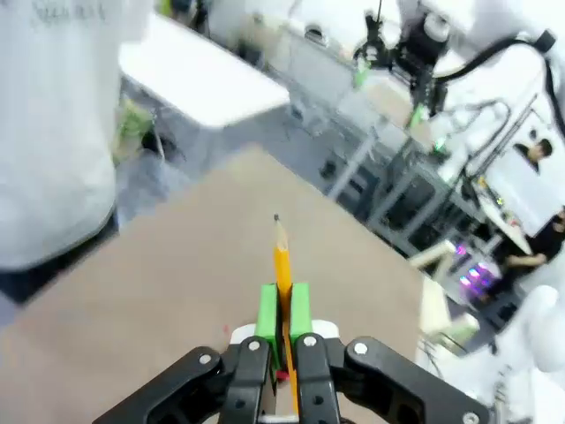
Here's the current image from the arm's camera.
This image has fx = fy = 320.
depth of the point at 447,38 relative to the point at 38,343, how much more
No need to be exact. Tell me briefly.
Depth difference is 7 centimeters.
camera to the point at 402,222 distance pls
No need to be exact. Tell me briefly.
Roughly 258 centimeters.
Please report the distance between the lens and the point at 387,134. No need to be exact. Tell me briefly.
Roughly 399 centimeters.
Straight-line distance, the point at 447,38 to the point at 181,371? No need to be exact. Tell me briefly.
Roughly 51 centimeters.
